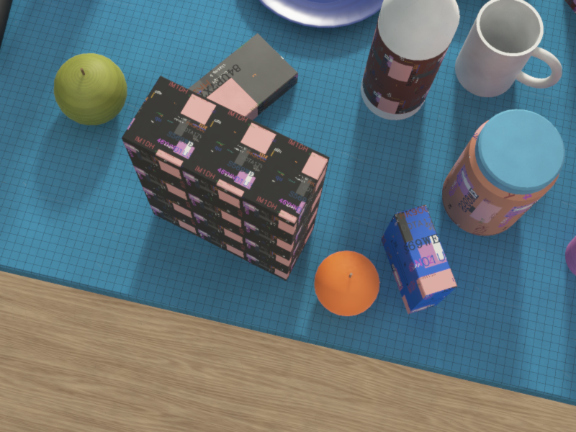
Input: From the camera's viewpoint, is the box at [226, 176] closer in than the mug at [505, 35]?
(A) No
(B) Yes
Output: (B)
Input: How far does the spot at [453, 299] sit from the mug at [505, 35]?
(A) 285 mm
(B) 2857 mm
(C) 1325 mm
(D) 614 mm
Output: (A)
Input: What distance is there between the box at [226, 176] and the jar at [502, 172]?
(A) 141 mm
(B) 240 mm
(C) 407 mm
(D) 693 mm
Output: (B)
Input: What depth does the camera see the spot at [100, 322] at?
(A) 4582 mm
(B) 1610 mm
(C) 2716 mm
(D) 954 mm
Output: (B)
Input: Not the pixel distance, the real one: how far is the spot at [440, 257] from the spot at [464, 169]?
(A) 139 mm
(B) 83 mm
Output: (B)
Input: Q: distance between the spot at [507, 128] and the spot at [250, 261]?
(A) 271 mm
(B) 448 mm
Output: (A)
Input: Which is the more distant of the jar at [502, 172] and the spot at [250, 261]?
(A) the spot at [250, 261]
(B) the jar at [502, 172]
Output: (A)
